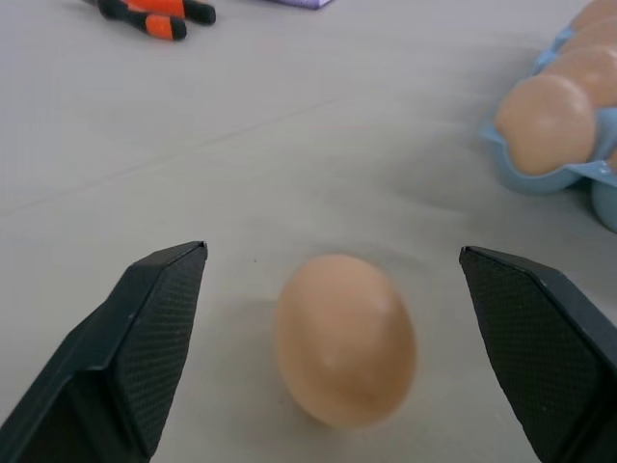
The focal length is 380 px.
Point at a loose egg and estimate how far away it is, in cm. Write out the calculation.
Position in the image: (345, 338)
Opposite edges: (345, 255), (345, 427)
Size in the image = 427 − 255 = 172 px
Actual size ≈ 4.6 cm
Depth = focal length × actual size ÷ size in the image = 380 × 4.6 ÷ 172 = 10.2 cm
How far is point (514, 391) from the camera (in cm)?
7.6
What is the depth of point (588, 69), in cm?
16.2
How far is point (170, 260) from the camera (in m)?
0.079
